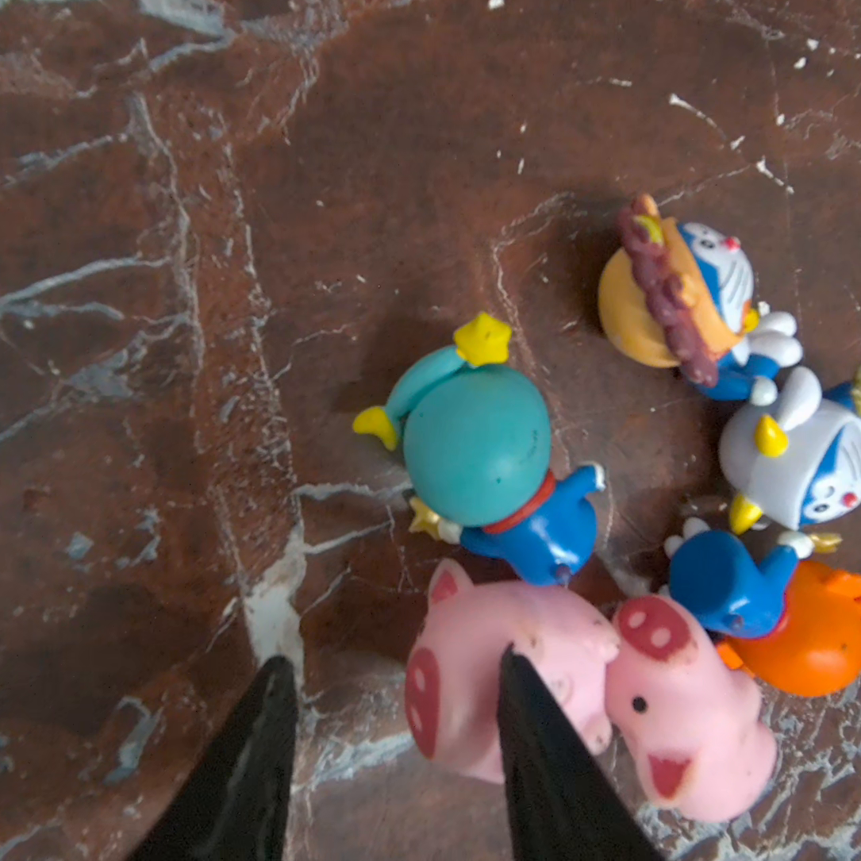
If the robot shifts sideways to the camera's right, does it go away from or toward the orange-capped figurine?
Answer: toward
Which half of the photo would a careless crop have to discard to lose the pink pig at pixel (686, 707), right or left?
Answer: right
